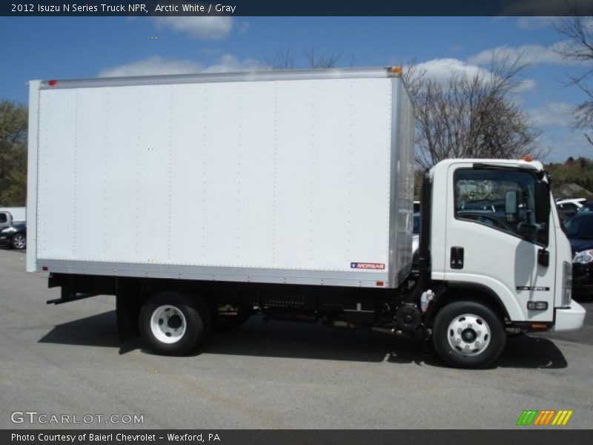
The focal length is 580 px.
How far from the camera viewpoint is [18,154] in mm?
53438

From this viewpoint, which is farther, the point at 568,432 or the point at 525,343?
the point at 525,343

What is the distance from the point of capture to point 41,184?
7520 millimetres

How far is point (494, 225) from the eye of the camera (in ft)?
22.0

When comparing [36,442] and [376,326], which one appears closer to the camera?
[36,442]

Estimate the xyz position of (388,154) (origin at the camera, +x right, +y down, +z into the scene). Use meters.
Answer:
(1.03, -0.77, 6.49)

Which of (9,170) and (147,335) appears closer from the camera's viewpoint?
(147,335)

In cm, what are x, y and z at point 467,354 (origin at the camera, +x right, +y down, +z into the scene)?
(200, 154, 674)

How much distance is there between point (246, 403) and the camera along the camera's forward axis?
18.5ft

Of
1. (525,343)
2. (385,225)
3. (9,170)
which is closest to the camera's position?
(385,225)

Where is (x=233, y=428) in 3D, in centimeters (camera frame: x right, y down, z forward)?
(-54, 176, 493)

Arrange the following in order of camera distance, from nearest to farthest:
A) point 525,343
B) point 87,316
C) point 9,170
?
point 525,343, point 87,316, point 9,170

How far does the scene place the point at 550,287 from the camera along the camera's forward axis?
6574 mm

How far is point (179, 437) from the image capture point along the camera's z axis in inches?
185

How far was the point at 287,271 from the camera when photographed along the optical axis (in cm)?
674

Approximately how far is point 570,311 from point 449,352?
1.45 metres

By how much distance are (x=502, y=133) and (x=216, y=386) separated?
1900 cm

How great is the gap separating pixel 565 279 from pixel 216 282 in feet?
13.6

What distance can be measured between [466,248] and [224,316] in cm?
326

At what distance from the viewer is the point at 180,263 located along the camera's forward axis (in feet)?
23.2

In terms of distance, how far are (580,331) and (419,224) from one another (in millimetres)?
3670

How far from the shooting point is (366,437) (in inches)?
187

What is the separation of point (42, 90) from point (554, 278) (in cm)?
675
